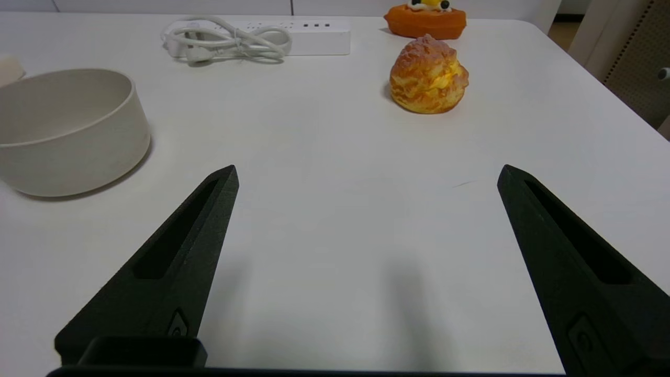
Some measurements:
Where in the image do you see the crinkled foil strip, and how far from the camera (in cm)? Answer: no crinkled foil strip visible
